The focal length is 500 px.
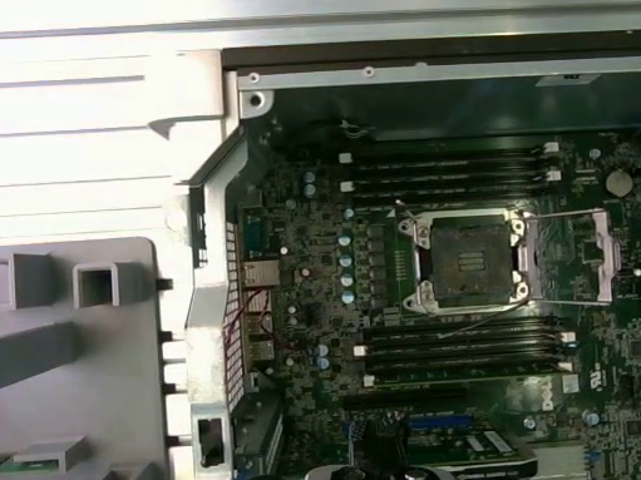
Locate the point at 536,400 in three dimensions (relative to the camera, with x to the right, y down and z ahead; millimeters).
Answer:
(158, 118, 354)

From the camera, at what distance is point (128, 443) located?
1.231 feet

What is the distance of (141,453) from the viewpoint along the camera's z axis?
375 millimetres

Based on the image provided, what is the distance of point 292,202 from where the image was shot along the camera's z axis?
363mm

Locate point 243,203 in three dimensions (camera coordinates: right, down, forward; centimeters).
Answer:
(-5.3, -2.5, 35.1)

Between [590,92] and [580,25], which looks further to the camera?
[580,25]

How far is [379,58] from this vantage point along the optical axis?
0.215 meters

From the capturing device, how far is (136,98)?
392 mm

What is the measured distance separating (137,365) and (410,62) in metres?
0.295

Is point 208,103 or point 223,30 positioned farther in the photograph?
point 223,30

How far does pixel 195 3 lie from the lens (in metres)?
0.393

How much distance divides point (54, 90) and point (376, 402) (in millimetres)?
342

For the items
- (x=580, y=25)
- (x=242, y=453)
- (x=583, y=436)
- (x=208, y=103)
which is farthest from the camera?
(x=580, y=25)

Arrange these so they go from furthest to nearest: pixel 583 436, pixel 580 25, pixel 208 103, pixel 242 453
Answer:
pixel 580 25
pixel 583 436
pixel 242 453
pixel 208 103

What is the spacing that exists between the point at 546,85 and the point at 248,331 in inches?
9.33

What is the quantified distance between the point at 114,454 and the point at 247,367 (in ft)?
0.444

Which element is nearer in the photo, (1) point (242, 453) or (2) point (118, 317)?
(1) point (242, 453)

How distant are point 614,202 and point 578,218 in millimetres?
30

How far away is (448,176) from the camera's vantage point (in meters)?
0.361

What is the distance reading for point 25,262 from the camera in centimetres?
35.5

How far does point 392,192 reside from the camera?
1.186 feet

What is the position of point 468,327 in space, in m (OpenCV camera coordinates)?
(0.107, 0.064, 0.355)

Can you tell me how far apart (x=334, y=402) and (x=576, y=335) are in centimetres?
18.5
